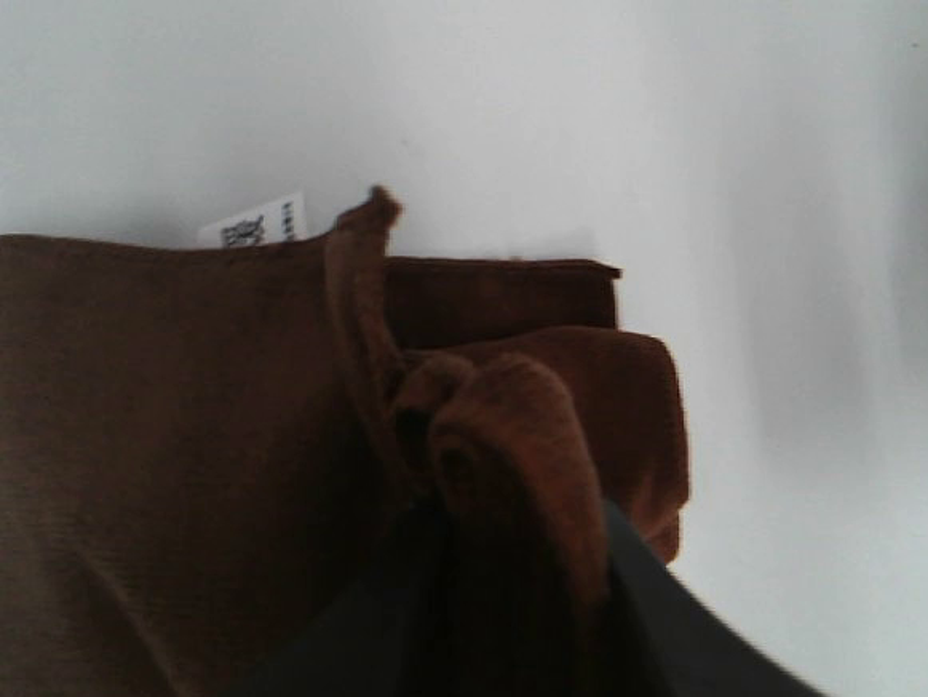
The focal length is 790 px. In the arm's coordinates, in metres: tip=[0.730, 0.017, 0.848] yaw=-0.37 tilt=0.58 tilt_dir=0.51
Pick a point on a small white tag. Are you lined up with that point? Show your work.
Small white tag: at (275, 223)
Where the gripper would land: (342, 481)
Offset right in the image ≈ -0.021 m
Offset up in the image ≈ 0.076 m
Image right, in the arm's axes = (cos(yaw), sin(yaw)) = (cos(-0.37), sin(-0.37)) = (0.932, -0.362)
Image up, in the arm's axes = (-sin(yaw), cos(yaw)) = (0.362, 0.932)
Move = offset right · image right + offset up · image up = -0.021 · (0.932, -0.362) + 0.076 · (0.362, 0.932) = (0.008, 0.078) m
New position = tip + move = (0.730, 0.017) + (0.008, 0.078) = (0.738, 0.095) m
Distance to move = √(0.008² + 0.078²) = 0.078 m
Lined up (within 0.02 m)? 0.078 ≥ 0.02, so no
